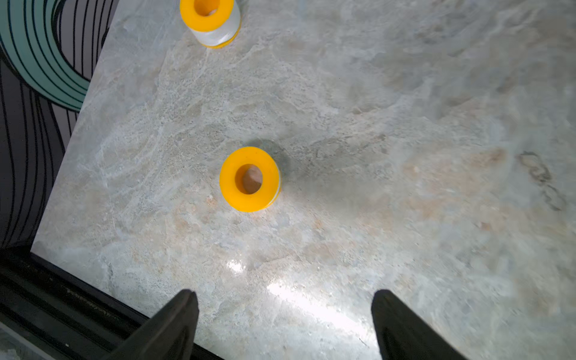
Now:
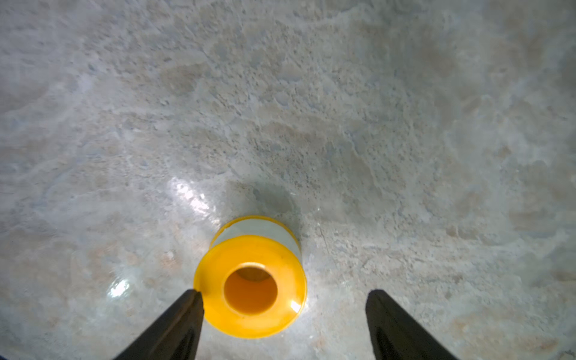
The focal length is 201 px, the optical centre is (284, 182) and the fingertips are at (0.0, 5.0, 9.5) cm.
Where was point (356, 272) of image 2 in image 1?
[315, 162]
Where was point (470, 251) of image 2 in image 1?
[377, 117]
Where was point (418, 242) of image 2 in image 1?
[340, 127]
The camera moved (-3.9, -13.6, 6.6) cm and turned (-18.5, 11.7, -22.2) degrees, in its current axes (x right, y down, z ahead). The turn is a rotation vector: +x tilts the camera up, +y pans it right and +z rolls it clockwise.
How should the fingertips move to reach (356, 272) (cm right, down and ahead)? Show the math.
Same point in image 1: (315, 162)
Lens distortion: small
Corrected for the turn = (315, 162) rotated by (18.5, -11.7, 22.2) degrees = (294, 101)
Disparity in y = 101 - 272 = -171 px
Pixels from centre = 101 - 182 = -81 px
Depth = (focal length × move down - pixels from centre × move ahead) / disparity = (201 × (-13.6) - (-81) × 6.6) / (-171) = (-2733.6 - (-534.6)) / (-171) = -2199 / (-171) = 12.9 cm
Right of the camera ≈ 4.6 cm
Down from the camera ≈ 5.4 cm
Offset = (right, down, depth) - fingertips = (4.6, 5.4, 12.9) - (0.0, 5.0, 9.5) = (4.6, 0.4, 3.4) cm
If I closed now, would that point be between the fingertips? no
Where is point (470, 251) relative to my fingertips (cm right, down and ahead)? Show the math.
Same point in image 1: (377, 117)
Lens distortion: small
Corrected for the turn = (377, 117) rotated by (18.5, -11.7, 22.2) degrees = (371, 83)
Disparity in y = 83 - 251 = -168 px
Pixels from centre = 83 - 182 = -99 px
Depth = (focal length × move down - pixels from centre × move ahead) / disparity = (201 × (-13.6) - (-99) × 6.6) / (-168) = (-2733.6 - (-653.4)) / (-168) = -2080.2 / (-168) = 12.4 cm
Right of the camera ≈ 11.5 cm
Down from the camera ≈ 4.0 cm
Offset = (right, down, depth) - fingertips = (11.5, 4.0, 12.4) - (0.0, 5.0, 9.5) = (11.5, -1.0, 2.9) cm
If I closed now, would that point be between the fingertips? no
